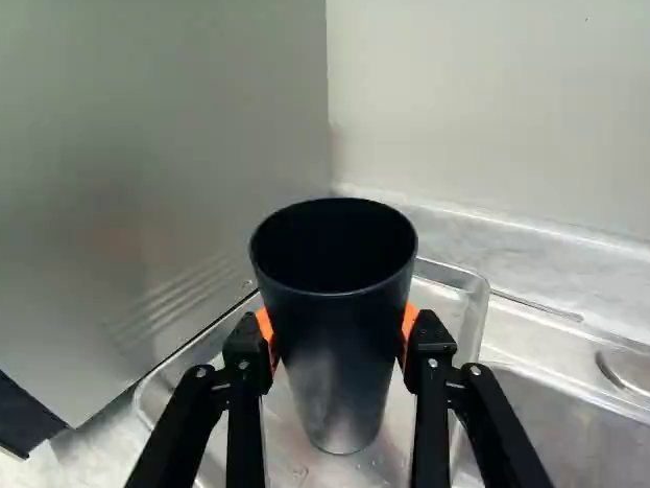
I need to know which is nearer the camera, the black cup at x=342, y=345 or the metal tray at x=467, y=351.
The black cup.
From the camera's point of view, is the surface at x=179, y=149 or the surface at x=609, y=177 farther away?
The surface at x=609, y=177.
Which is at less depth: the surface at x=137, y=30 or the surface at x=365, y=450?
The surface at x=137, y=30.
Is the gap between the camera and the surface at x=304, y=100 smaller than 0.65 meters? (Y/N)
Y.
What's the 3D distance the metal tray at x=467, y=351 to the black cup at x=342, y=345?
Approximately 0.190 meters.
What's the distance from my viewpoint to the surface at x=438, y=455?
Approximately 0.080 meters.
